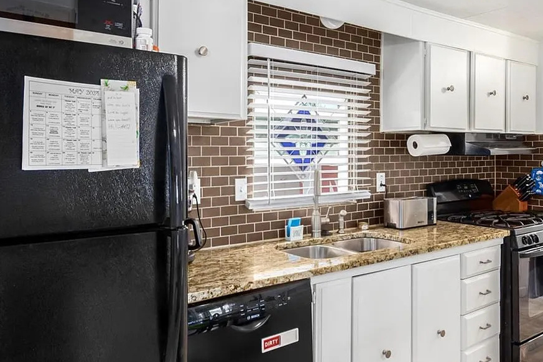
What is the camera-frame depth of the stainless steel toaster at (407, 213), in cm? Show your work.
Edge pixels: (384, 214), (436, 211)
Physical size parallel to the image plane ≈ 34.4 cm
Size in the image = √((436 − 384)² + (214 − 211)²) = 52 px
Focal length ≈ 490 px
Distance from the camera = focal length × physical size ÷ size in the image = 490 × 34.4 ÷ 52 = 324.2 cm
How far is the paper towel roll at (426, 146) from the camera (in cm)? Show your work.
Edge pixels: (406, 146), (451, 144)
Physical size parallel to the image plane ≈ 30.4 cm
Size in the image = √((451 − 406)² + (146 − 144)²) = 45 px
Distance from the camera = focal length × physical size ÷ size in the image = 490 × 30.4 ÷ 45 = 331.0 cm
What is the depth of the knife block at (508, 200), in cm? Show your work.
Edge pixels: (492, 203), (527, 203)
Physical size parallel to the image plane ≈ 27.8 cm
Size in the image = 527 − 492 = 35 px
Distance from the camera = focal length × physical size ÷ size in the image = 490 × 27.8 ÷ 35 = 389.2 cm
